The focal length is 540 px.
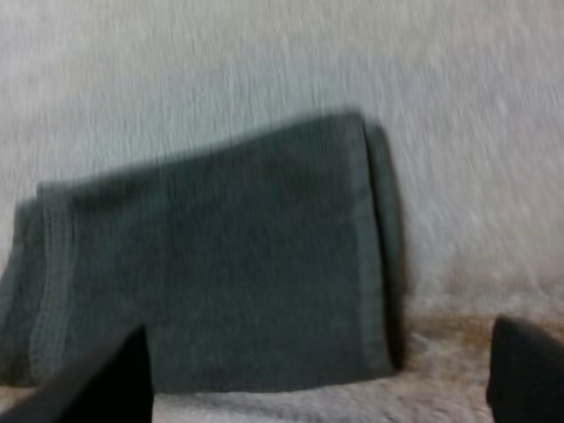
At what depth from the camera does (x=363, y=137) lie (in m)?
0.276

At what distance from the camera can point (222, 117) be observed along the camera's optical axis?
1.050 feet

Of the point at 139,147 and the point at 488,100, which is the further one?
the point at 139,147

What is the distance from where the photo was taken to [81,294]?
0.345 metres

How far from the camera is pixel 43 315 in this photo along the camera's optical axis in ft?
1.170

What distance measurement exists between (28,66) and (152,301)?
22.6 cm

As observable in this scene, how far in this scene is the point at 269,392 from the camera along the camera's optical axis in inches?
10.72

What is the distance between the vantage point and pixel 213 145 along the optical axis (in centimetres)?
31.9

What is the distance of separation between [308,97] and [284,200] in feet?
0.192

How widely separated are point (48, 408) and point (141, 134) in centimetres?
29.3

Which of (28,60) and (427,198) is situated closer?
(427,198)

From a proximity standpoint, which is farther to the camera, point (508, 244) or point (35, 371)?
point (35, 371)

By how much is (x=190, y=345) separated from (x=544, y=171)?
0.651 ft

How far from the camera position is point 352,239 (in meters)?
0.269

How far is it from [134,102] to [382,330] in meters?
0.221

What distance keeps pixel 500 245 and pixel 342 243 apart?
0.245ft

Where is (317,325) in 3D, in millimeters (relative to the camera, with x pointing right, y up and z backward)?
(15, -53, -268)

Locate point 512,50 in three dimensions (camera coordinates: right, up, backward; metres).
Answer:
(0.103, 0.078, -0.248)

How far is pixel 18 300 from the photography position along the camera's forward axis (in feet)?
1.214

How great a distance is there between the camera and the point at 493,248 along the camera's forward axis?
0.236 m

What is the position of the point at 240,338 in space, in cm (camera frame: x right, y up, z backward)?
(-2.6, -6.3, -28.6)
